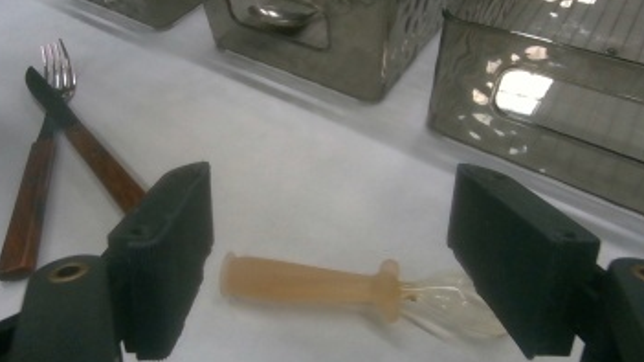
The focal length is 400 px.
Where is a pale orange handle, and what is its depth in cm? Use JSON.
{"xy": [259, 278], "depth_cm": 18.0}
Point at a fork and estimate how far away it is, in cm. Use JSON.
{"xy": [19, 258], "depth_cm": 20.4}
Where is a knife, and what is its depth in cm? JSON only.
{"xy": [125, 193], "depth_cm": 22.4}
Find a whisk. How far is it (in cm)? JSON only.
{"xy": [439, 304], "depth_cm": 17.9}
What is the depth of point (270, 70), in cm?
29.9
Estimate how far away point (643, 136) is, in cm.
22.1
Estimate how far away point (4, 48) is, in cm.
35.8
